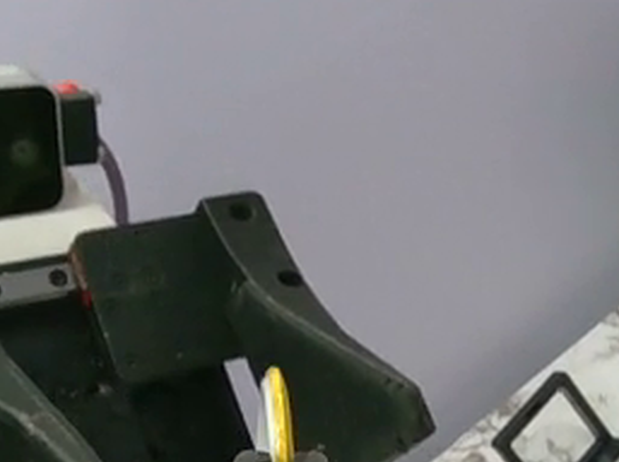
Do you think the point at column 331, row 164 or the point at column 46, row 436 is closer to the camera? Reply in plain English.
=> Looking at the point at column 331, row 164 and the point at column 46, row 436, what sits nearer the lens is the point at column 46, row 436.
Depth check: which is nearer the camera, the point at column 468, row 37 or the point at column 179, row 398? Reply in plain English.
=> Of the point at column 179, row 398 and the point at column 468, row 37, the one nearer the lens is the point at column 179, row 398.
Does the point at column 283, row 289 or the point at column 615, row 181 sit farther from the camera? Reply in plain English.
=> Given the point at column 283, row 289 and the point at column 615, row 181, the farther one from the lens is the point at column 615, row 181.
